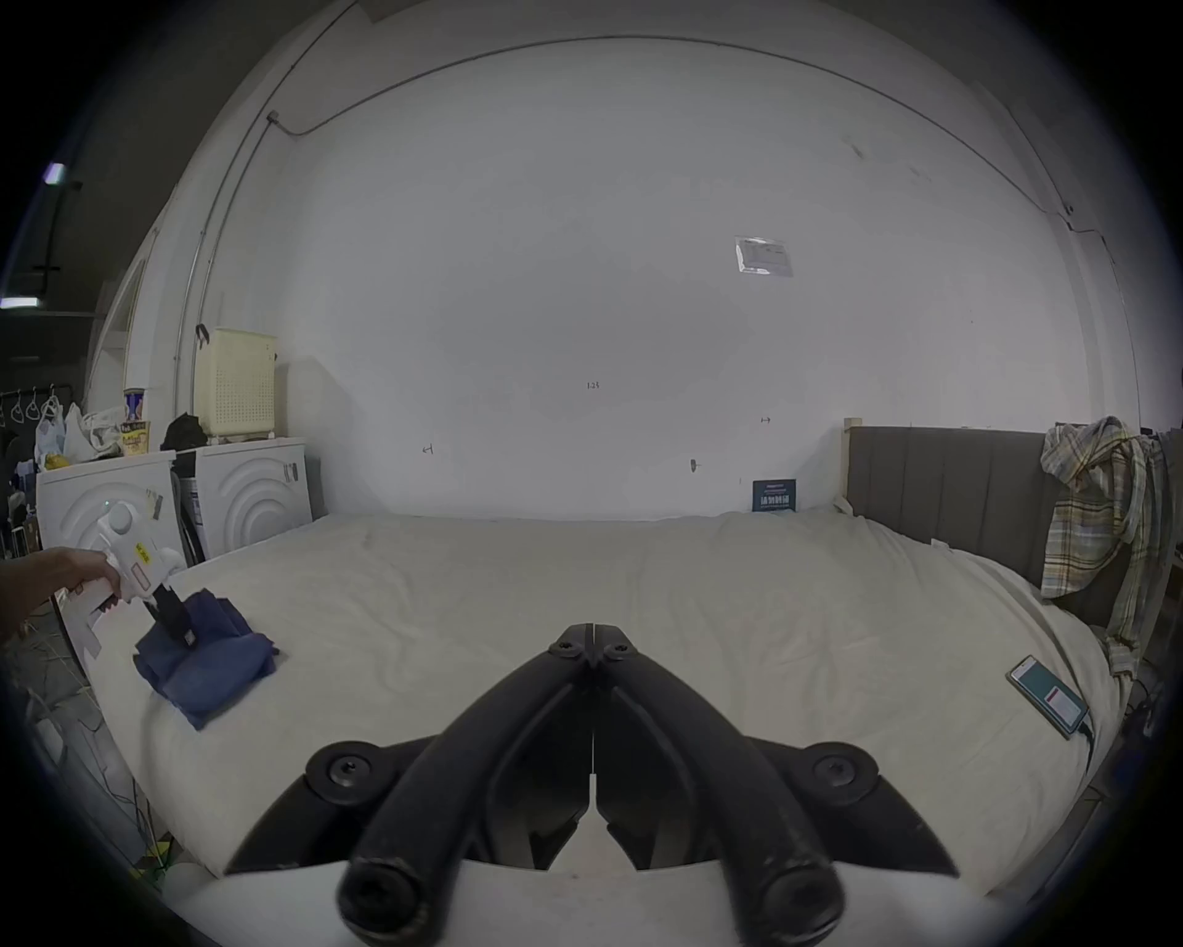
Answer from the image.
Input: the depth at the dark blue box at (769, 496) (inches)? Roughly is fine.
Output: 45
